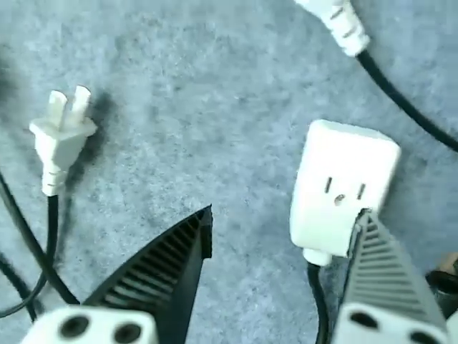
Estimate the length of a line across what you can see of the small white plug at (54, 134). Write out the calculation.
Real span ≈ 2.3 cm
Edges: (31, 121), (81, 150)
Span in pixels = √((81 − 31)² + (150 − 121)²) = 58 px
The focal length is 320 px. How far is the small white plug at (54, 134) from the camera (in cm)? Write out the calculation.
Depth = focal length × real span / span in pixels = 320 × 2.3 / 58 = 12.7 cm
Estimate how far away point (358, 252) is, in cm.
9.9
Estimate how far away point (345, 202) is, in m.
0.127
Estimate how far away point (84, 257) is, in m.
0.173
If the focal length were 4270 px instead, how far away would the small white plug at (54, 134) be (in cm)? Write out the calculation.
Depth = focal length × real span / span in pixels = 4270 × 2.3 / 58 = 169.3 cm
